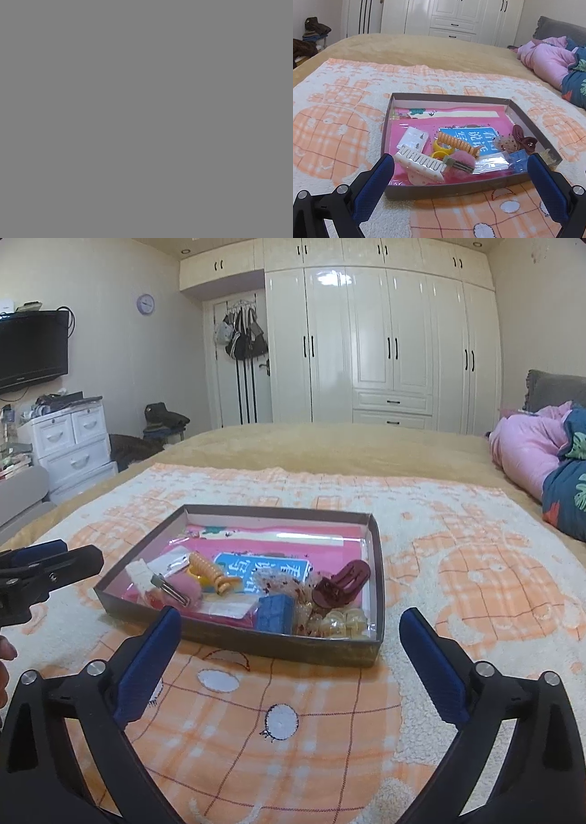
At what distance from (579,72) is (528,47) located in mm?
579

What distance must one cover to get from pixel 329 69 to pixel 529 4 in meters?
2.984

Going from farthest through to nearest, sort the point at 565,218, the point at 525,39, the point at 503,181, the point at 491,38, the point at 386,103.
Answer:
the point at 491,38
the point at 525,39
the point at 386,103
the point at 503,181
the point at 565,218

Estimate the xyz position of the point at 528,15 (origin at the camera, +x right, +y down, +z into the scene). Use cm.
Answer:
(146.0, -177.4, 206.9)

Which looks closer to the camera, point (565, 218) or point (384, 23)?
point (565, 218)

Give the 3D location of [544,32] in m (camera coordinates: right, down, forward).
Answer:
(1.315, -1.099, 1.560)

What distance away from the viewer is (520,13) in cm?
223.0

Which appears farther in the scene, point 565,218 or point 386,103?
point 386,103

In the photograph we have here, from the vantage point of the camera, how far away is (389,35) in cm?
132.9

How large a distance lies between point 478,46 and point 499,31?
147.8cm

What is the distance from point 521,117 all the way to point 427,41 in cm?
110.4

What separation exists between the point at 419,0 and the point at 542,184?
2.720m

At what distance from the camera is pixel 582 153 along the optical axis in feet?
0.954

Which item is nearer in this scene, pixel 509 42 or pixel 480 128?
pixel 480 128

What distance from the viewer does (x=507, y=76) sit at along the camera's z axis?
69.9 cm

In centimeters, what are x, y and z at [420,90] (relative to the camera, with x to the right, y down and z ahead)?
(-5.5, -7.8, 45.1)

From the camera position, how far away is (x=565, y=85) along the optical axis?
612mm

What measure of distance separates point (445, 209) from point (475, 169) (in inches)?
3.05

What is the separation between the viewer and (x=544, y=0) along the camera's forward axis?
161.9 centimetres

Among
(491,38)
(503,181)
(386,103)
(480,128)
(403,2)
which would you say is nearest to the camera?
(503,181)

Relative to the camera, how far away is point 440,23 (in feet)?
7.540

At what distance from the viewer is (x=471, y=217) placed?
0.588ft

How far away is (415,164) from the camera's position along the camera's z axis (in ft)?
0.665
